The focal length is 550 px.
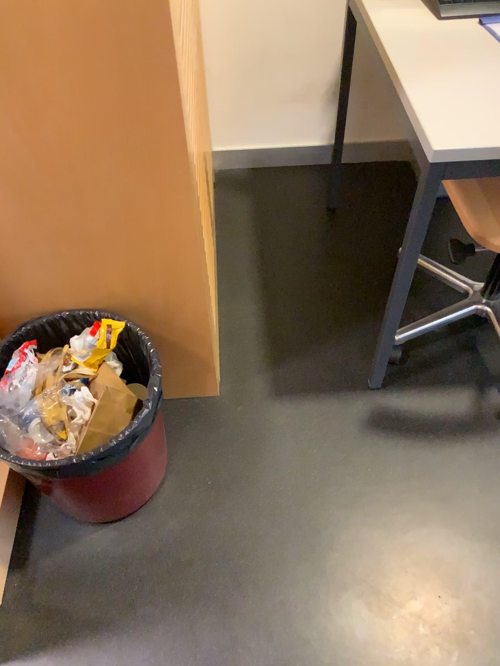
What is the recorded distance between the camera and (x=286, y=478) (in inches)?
52.1

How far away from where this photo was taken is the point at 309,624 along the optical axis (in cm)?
112

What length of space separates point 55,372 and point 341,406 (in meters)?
0.72

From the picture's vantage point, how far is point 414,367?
152 centimetres

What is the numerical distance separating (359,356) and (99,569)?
0.85 metres

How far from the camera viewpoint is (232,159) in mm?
2102

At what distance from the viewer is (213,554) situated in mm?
1215

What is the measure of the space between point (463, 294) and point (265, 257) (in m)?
0.62

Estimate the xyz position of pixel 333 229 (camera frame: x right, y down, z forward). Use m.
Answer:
(0.29, -0.33, 1.90)

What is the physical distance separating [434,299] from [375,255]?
27 cm

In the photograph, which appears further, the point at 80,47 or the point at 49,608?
the point at 49,608

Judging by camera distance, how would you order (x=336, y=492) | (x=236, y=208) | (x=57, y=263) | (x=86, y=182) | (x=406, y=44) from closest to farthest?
(x=86, y=182)
(x=57, y=263)
(x=406, y=44)
(x=336, y=492)
(x=236, y=208)

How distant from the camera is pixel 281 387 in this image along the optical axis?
149 centimetres

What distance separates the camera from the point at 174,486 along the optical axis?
1320 millimetres

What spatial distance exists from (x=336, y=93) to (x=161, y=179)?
935mm

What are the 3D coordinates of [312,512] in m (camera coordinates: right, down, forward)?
(0.15, 0.43, 1.27)

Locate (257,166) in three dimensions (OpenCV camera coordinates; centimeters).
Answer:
(3, -61, 212)

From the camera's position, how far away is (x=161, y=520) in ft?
4.16

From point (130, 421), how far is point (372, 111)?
1.45 metres

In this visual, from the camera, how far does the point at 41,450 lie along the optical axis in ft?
3.54

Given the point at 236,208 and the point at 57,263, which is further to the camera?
the point at 236,208

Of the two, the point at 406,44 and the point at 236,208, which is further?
the point at 236,208

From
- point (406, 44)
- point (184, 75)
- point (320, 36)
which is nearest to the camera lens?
point (184, 75)
